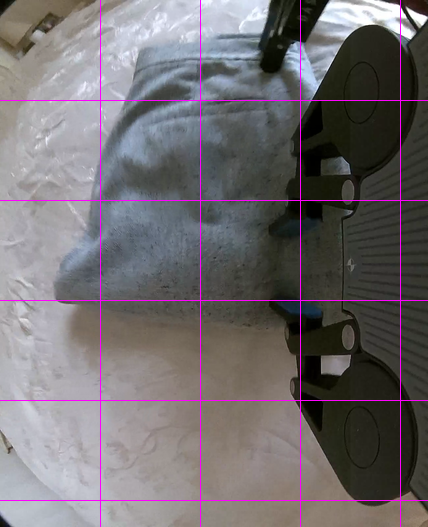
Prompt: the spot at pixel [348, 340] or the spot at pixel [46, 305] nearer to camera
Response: The spot at pixel [348, 340].

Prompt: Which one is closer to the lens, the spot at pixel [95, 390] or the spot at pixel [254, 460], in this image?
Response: The spot at pixel [254, 460].

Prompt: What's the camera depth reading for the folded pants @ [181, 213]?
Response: Approx. 170 mm.

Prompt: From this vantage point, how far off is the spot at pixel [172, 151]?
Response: Approx. 166 mm.

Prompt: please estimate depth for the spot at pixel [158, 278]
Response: Approx. 163 mm.

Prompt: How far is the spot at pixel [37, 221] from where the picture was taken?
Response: Approx. 292 mm.

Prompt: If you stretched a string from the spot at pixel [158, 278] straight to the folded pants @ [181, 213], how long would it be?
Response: Approx. 49 mm.

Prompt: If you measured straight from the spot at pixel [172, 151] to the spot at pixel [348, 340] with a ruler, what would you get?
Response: Approx. 166 mm.

